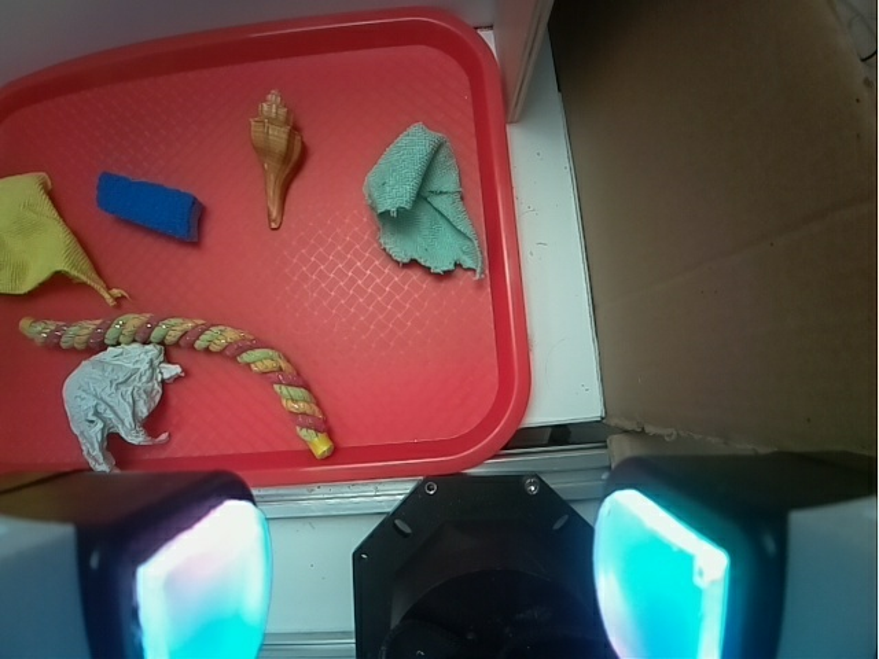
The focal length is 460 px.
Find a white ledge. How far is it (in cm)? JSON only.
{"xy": [556, 273], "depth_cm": 31.2}
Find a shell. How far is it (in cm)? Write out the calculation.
Pixel: (275, 150)
Edge pixels: (261, 163), (301, 154)
Size in pixels = sqrt((301 - 261)**2 + (163 - 154)**2) = 41 px
Real size ~ 2.8 cm
Distance from the camera = focal length * real size / size in pixels = 460 * 2.8 / 41 = 31.4 cm
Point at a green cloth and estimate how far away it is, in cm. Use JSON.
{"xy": [426, 198], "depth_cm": 29.8}
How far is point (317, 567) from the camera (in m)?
0.306
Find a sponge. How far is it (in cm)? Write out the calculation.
Pixel: (147, 206)
Edge pixels: (142, 227), (156, 182)
Size in pixels = sqrt((156 - 142)**2 + (227 - 182)**2) = 47 px
Real size ~ 3.2 cm
Distance from the camera = focal length * real size / size in pixels = 460 * 3.2 / 47 = 31.3 cm
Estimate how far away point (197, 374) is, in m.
0.307
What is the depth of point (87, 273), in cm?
30.3
